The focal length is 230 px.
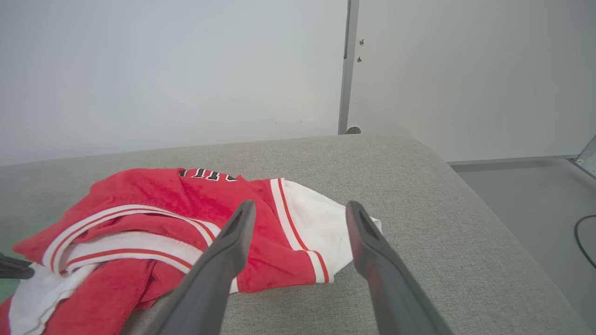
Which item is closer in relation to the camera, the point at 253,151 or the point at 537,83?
the point at 253,151

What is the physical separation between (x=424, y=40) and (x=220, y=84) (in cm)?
50.2

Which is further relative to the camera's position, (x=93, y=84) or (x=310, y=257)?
(x=93, y=84)

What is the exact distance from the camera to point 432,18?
52.6cm

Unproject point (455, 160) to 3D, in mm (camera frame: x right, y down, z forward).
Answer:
(557, -24, 801)

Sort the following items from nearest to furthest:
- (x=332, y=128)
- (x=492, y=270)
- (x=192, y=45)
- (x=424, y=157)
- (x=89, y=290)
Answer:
1. (x=89, y=290)
2. (x=492, y=270)
3. (x=424, y=157)
4. (x=192, y=45)
5. (x=332, y=128)

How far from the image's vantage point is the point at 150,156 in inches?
15.97

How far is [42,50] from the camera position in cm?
42.3

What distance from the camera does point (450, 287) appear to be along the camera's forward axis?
0.212 m

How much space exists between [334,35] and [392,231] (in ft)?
1.332

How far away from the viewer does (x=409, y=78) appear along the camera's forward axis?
61.1 cm

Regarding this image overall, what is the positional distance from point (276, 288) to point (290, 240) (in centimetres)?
4.6

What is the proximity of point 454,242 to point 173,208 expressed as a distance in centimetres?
30.8

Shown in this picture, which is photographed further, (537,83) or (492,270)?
(537,83)

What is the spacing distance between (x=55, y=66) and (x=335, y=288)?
0.661 metres

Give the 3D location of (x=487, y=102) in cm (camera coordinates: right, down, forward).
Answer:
(57.0, -19.3, 67.2)

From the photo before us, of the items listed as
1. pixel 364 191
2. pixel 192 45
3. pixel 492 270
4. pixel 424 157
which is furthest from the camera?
pixel 192 45

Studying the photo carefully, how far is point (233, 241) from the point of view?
0.083 metres

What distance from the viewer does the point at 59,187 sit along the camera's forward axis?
348 mm

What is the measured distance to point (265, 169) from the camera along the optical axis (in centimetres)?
34.7

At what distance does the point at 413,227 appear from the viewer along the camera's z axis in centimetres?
26.5

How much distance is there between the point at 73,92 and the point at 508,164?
1.352 metres

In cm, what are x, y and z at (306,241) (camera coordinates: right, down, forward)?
(1.0, 7.7, 23.7)
